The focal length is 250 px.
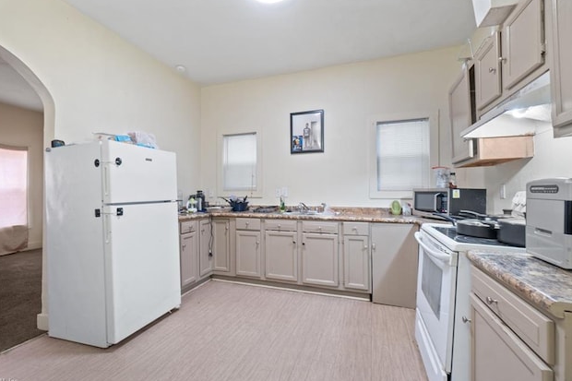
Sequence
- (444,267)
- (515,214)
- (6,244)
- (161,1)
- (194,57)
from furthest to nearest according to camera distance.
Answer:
(6,244), (194,57), (161,1), (515,214), (444,267)

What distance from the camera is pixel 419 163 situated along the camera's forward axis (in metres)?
3.21

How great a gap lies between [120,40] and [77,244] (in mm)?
2233

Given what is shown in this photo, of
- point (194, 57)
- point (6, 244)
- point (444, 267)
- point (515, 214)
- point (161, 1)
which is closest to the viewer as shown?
point (444, 267)

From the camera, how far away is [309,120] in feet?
11.8

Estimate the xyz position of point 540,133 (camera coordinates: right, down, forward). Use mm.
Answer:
(1705, -384, 1733)

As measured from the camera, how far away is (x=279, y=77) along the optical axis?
3730 millimetres

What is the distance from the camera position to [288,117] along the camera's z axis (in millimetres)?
3690

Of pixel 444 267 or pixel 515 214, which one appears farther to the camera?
pixel 515 214

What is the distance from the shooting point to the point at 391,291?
2687 mm

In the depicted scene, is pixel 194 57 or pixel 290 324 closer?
pixel 290 324

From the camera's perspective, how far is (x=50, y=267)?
80.9 inches

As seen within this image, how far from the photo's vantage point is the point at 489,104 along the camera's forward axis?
1.82m

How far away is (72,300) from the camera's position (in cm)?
198

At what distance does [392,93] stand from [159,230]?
3.15 metres

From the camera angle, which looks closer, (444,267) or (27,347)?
(444,267)

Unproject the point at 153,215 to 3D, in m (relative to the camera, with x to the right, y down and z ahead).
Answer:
(-1.18, 0.22, 2.24)

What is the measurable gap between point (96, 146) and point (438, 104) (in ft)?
11.7

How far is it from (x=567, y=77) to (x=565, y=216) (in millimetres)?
626

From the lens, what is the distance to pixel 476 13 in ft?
5.62

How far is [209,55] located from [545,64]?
10.3ft

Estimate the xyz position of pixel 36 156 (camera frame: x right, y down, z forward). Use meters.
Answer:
(-4.98, -0.68, 5.00)

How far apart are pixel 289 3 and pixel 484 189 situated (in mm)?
2479
